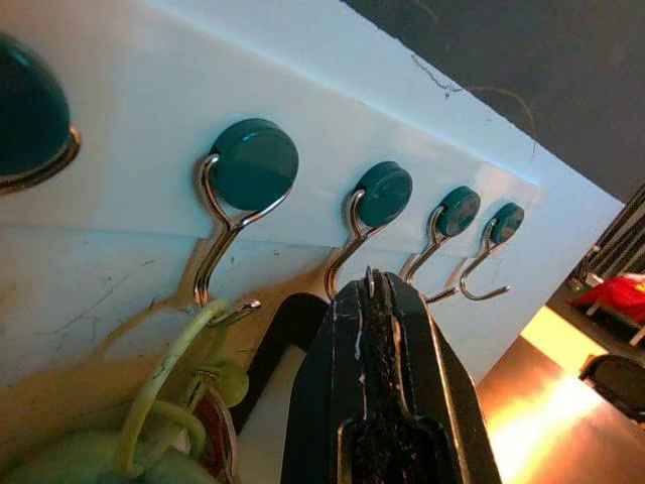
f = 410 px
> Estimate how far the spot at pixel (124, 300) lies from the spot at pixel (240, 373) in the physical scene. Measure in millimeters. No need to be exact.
roughly 39 mm
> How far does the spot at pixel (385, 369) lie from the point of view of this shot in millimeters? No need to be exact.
roughly 71 mm
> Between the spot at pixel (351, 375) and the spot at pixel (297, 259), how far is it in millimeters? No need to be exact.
roughly 42 mm
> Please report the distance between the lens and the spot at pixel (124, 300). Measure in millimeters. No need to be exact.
roughly 92 mm
